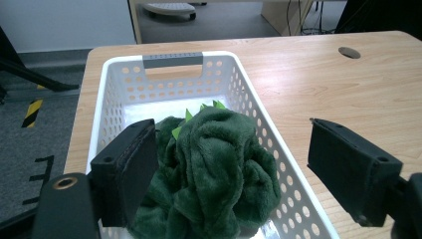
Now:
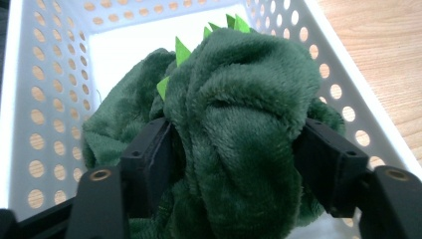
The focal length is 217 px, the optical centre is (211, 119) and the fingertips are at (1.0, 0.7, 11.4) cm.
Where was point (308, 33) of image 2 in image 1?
[256, 112]
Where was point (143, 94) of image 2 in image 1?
[161, 139]
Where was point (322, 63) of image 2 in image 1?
[263, 128]
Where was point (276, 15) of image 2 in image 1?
[241, 103]
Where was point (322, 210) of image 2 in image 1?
[266, 216]
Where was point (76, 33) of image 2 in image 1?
[118, 103]
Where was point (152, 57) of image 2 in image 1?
[168, 119]
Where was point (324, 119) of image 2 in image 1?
[264, 157]
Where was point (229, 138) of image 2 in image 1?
[209, 149]
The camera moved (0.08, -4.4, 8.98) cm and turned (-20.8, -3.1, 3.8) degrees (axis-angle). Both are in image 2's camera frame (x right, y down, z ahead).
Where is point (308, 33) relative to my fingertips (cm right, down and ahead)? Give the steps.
In image 1: (256, 112)
Lens distortion: small
With the camera's turn undone = (256, 112) rotated by (20.8, 3.1, -3.8) degrees = (270, 24)
Shift in x = 270 - 308 = -38 px
Pixels from centre = 270 - 211 = 59 px
Depth = (focal length * move right - pixels from centre * move ahead) / shift = (217 * 0.08 - 59 * 8.98) / (-38) = (17.36 - 529.82) / (-38) = -512.46 / (-38) = 13.5 cm
Right of the camera = (x - centre x) * depth / focal length = (308 - 211) * 13.5 / 217 = 6.0 cm
Down from the camera = (y - centre y) * depth / focal length = (33 - 119) * 13.5 / 217 = -5.4 cm
From the fingertips = (right, down, depth) - fingertips = (6.0, -5.4, 13.5) - (1.0, 0.7, 11.4) = (5.0, -6.1, 2.1) cm
Is that point where the fingertips would close? no
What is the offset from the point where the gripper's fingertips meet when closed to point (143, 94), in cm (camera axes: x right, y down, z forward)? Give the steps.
In image 1: (161, 139)
Lens distortion: small
With the camera's turn undone = (161, 139) rotated by (20.8, 3.1, -3.8) degrees = (171, 62)
Shift in y = 62 - 94 = -32 px
Pixels from centre = 62 - 119 = -57 px
Depth = (focal length * move down - pixels from centre * move ahead) / shift = (217 * (-4.4) - (-57) * 8.98) / (-32) = (-954.8 - (-511.86)) / (-32) = -442.94 / (-32) = 13.8 cm
Right of the camera = (x - centre x) * depth / focal length = (143 - 211) * 13.8 / 217 = -4.3 cm
Down from the camera = (y - centre y) * depth / focal length = (94 - 119) * 13.8 / 217 = -1.6 cm
From the fingertips = (right, down, depth) - fingertips = (-4.3, -1.6, 13.8) - (1.0, 0.7, 11.4) = (-5.3, -2.3, 2.4) cm
Is that point where the fingertips would close? no
